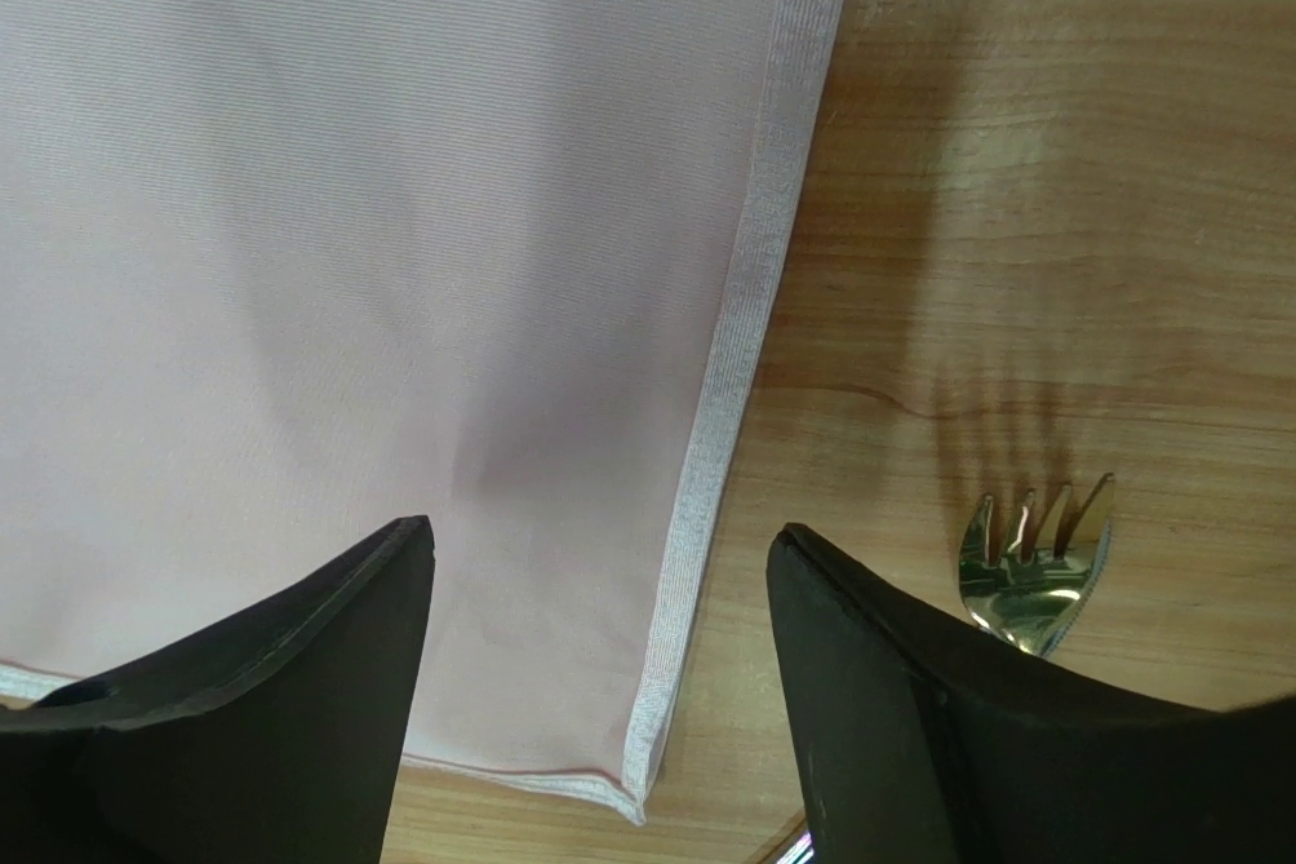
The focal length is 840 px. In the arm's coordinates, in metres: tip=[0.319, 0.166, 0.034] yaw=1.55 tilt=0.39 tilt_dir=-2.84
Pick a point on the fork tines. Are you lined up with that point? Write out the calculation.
Fork tines: pixel (1034, 566)
Spot straight below the gripper: (609, 478)
Offset right in the picture ≈ 0.084 m
Offset up in the picture ≈ -0.013 m
Picture right, in the arm's axes = (cos(yaw), sin(yaw)) = (cos(1.55), sin(1.55)) = (0.021, 1.000)
Picture up, in the arm's axes = (-sin(yaw), cos(yaw)) = (-1.000, 0.021)
Move = offset right * picture right + offset up * picture up = 0.084 * (0.021, 1.000) + (-0.013) * (-1.000, 0.021) = (0.015, 0.084) m
Target = tip + move = (0.319, 0.166) + (0.015, 0.084) = (0.334, 0.250) m
Distance to move = sqrt(0.015^2 + 0.084^2) = 0.085 m
Lined up (within 0.02 m)? 0.085 >= 0.02, so no
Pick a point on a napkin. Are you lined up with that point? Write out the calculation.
Napkin: pixel (230, 255)
Spot straight below the gripper: (609, 478)
Offset right in the picture ≈ -0.070 m
Offset up in the picture ≈ 0.045 m
Picture right, in the arm's axes = (cos(yaw), sin(yaw)) = (cos(1.55), sin(1.55)) = (0.021, 1.000)
Picture up, in the arm's axes = (-sin(yaw), cos(yaw)) = (-1.000, 0.021)
Move = offset right * picture right + offset up * picture up = -0.070 * (0.021, 1.000) + 0.045 * (-1.000, 0.021) = (-0.046, -0.069) m
Target = tip + move = (0.319, 0.166) + (-0.046, -0.069) = (0.273, 0.097) m
Distance to move = sqrt((-0.046)^2 + (-0.069)^2) = 0.083 m
Lined up (within 0.02 m)? 0.083 >= 0.02, so no
